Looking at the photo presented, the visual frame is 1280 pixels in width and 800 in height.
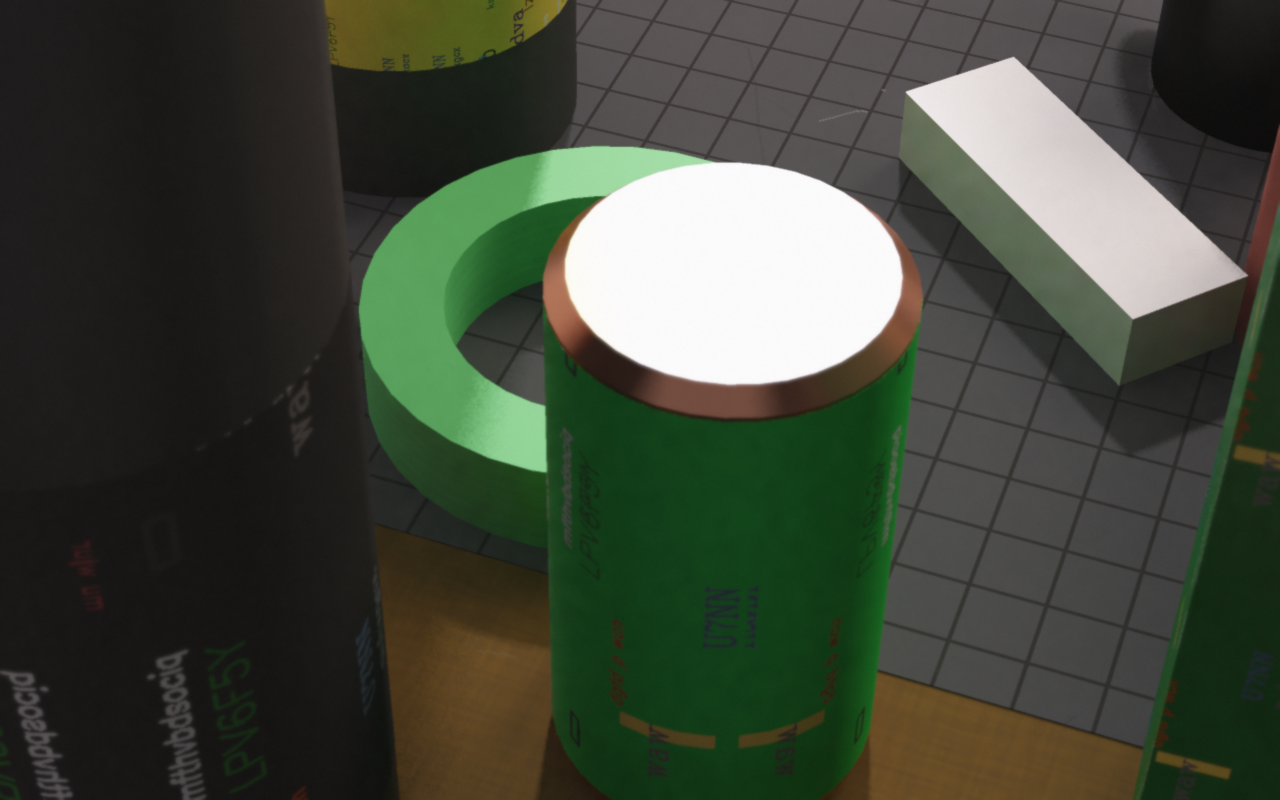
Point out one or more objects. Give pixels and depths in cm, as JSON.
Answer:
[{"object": "block", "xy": [1071, 220], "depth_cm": 58.7}]

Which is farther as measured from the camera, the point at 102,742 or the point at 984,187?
the point at 984,187

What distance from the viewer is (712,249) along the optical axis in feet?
1.388

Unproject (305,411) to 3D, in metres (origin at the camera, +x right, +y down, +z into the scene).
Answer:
(-0.049, 0.002, 0.356)

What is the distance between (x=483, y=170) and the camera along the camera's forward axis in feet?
1.950

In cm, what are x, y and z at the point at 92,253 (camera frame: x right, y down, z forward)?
(-7.0, -1.9, 30.9)

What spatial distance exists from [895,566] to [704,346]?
0.474ft

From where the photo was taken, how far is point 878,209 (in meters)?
0.623

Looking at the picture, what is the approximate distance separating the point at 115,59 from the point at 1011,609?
287 millimetres

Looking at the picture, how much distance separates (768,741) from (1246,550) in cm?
11.8

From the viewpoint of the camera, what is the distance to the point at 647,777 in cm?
47.0

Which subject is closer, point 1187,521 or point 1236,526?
point 1236,526

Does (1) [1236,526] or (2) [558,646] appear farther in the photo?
(2) [558,646]

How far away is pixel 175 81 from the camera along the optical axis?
0.300 meters

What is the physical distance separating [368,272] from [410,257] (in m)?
0.011

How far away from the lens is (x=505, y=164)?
1.956 feet

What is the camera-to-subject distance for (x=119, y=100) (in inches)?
11.67

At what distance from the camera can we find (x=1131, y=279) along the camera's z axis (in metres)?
0.572
